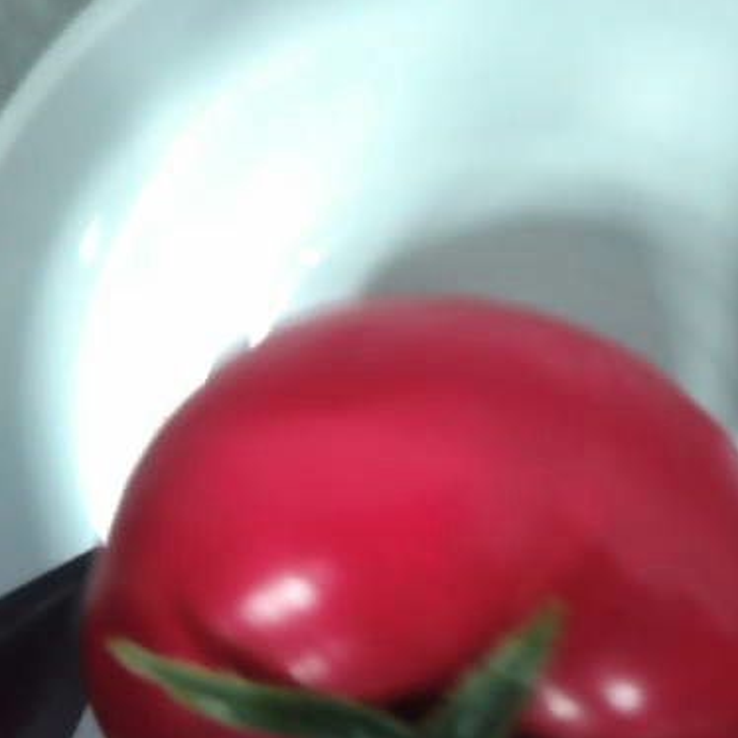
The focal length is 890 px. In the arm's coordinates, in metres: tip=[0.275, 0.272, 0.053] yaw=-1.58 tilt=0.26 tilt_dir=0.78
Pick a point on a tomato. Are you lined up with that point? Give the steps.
Tomato: at (427, 480)
Spot straight below the gripper: (449, 573)
Offset right in the picture ≈ 0.005 m, ignoring height (the point only appears left of the landing spot because of the viewpoint)
Offset up in the picture ≈ 0.027 m
Picture right, in the arm's axes = (cos(yaw), sin(yaw)) = (cos(-1.58), sin(-1.58)) = (-0.009, -1.000)
Picture up, in the arm's axes = (-sin(yaw), cos(yaw)) = (1.000, -0.009)
Move = offset right · picture right + offset up · picture up = 0.005 · (-0.009, -1.000) + 0.027 · (1.000, -0.009) = (0.027, -0.005) m
Goal = tip + move = (0.275, 0.272) + (0.027, -0.005) = (0.302, 0.267) m
Length of the move = √(0.027² + (-0.005)²) = 0.027 m
Lined up (within 0.02 m)? 0.027 ≥ 0.02, so no
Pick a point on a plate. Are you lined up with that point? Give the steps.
Plate: at (446, 85)
Spot straight below the gripper: (449, 573)
Offset right in the picture ≈ -0.005 m
Offset up in the picture ≈ 0.068 m
Picture right, in the arm's axes = (cos(yaw), sin(yaw)) = (cos(-1.58), sin(-1.58)) = (-0.009, -1.000)
Picture up, in the arm's axes = (-sin(yaw), cos(yaw)) = (1.000, -0.009)
Move = offset right · picture right + offset up · picture up = -0.005 · (-0.009, -1.000) + 0.068 · (1.000, -0.009) = (0.068, 0.004) m
Goal = tip + move = (0.275, 0.272) + (0.068, 0.004) = (0.343, 0.276) m
Length of the move = √(0.068² + 0.004²) = 0.068 m
Lined up (within 0.02 m)? 0.068 ≥ 0.02, so no
